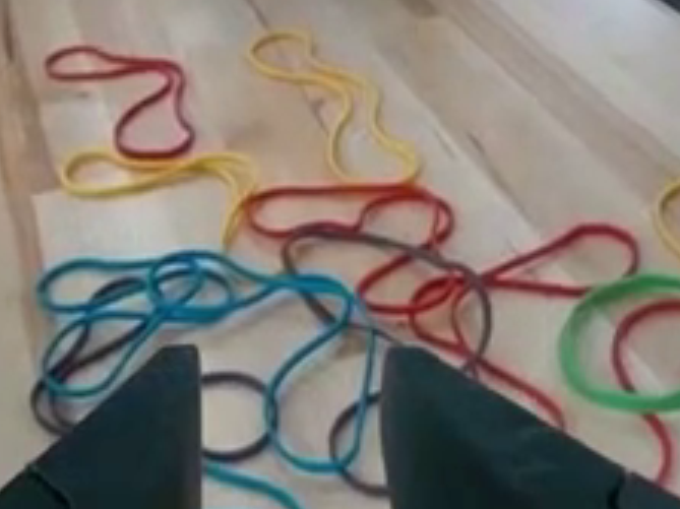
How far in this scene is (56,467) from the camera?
0.07 m

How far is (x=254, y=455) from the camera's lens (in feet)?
1.00

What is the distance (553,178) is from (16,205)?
22.2cm

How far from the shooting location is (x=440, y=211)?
0.39m

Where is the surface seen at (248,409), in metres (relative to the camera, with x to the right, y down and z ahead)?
(-0.031, 0.050, 0.319)

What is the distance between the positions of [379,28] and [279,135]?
0.333 feet

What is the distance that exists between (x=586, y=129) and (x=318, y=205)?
4.62 inches

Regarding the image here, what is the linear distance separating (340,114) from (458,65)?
0.07m

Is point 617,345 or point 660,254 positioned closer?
point 617,345

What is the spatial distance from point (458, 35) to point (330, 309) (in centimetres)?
19.9

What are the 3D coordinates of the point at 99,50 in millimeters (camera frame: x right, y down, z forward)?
(-129, -109, 509)

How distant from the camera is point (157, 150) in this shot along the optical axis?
43.5 cm

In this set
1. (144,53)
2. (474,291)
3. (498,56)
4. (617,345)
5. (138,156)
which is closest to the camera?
(617,345)

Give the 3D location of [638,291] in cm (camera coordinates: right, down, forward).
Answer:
(9.9, 1.2, 35.0)

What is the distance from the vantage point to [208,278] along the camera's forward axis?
367 mm

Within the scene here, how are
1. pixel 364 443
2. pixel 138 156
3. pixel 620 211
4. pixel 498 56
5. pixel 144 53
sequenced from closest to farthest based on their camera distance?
pixel 364 443 → pixel 620 211 → pixel 138 156 → pixel 498 56 → pixel 144 53

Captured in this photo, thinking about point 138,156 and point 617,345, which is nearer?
point 617,345

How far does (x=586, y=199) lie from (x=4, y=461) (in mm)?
232

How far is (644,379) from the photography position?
32.1 centimetres

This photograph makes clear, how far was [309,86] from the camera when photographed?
0.47m

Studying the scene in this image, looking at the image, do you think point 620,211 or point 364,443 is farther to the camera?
point 620,211

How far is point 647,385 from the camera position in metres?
0.32

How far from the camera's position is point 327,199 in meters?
0.40
